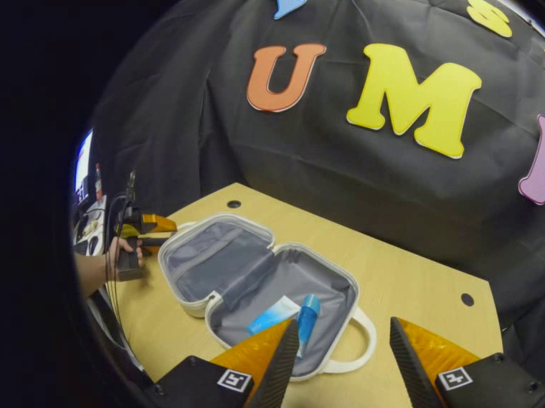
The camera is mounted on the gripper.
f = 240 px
lens-to-surface at (386, 141) distance	633 millimetres.
the surface at (249, 86) distance from viewpoint	752 millimetres.
distance from the surface at (386, 141) to the surface at (492, 193)	378 millimetres.
